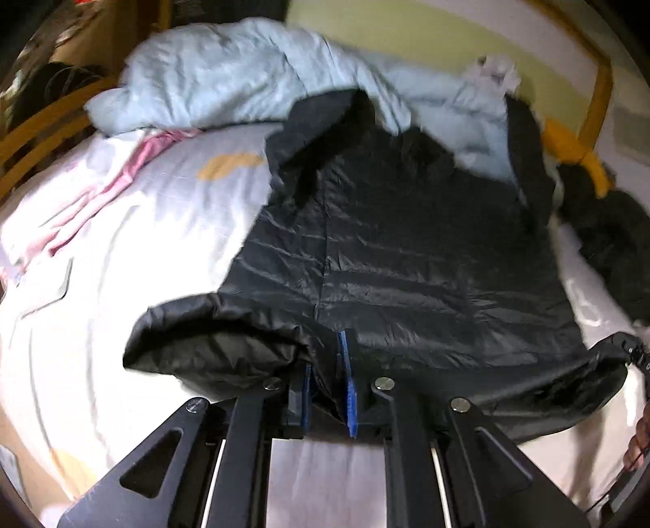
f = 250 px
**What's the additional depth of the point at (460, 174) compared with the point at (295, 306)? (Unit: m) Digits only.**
0.247

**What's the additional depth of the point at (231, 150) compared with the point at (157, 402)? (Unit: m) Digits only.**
0.330

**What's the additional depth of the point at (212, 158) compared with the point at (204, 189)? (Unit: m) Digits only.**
0.083

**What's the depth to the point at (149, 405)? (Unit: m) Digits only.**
0.162

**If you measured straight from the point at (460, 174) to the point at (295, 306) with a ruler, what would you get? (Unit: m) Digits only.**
0.506

